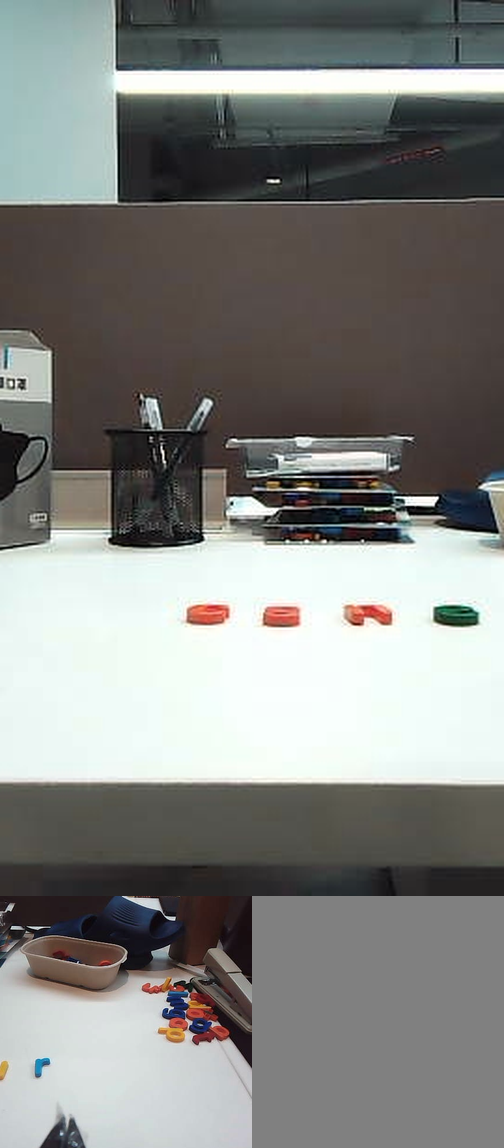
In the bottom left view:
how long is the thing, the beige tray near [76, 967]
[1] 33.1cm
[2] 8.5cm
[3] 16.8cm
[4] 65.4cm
[3]
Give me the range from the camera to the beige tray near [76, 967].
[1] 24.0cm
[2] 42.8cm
[2]
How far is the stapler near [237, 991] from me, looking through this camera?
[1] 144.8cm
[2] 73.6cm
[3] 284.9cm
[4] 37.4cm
[4]
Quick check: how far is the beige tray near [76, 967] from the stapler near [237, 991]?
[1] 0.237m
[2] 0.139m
[1]
